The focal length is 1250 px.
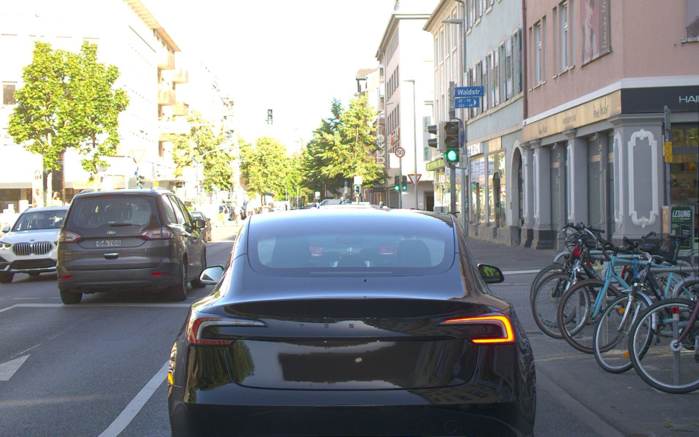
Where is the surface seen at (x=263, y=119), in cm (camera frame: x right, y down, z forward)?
(-428, -479, 6395)

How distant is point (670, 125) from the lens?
2636 cm

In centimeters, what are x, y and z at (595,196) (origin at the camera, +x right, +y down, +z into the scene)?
(630, -44, 3167)

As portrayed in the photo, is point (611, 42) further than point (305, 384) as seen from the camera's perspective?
Yes

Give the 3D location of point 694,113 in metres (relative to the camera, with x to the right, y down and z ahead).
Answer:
(7.30, -2.10, 26.21)

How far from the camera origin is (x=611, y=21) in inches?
1129

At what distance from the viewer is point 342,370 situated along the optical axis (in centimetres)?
556

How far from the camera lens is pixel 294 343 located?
5679 millimetres

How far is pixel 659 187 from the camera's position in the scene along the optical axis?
26.4 meters

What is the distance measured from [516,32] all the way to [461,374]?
127 ft

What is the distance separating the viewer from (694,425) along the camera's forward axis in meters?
8.32

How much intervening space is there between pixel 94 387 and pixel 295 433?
5.08m

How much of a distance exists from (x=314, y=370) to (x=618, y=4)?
23.9 m

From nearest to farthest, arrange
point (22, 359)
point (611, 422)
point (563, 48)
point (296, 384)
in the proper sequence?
point (296, 384) < point (611, 422) < point (22, 359) < point (563, 48)

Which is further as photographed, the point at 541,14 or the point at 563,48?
the point at 541,14

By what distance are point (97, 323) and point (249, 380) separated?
10.4 metres

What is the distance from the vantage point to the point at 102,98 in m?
44.2

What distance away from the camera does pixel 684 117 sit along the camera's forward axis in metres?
26.3

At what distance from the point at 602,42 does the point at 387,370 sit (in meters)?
25.2

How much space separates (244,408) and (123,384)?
5.00 metres

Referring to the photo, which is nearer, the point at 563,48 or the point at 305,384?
the point at 305,384

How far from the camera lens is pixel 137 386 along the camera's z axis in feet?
33.5

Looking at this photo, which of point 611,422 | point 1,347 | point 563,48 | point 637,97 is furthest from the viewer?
point 563,48
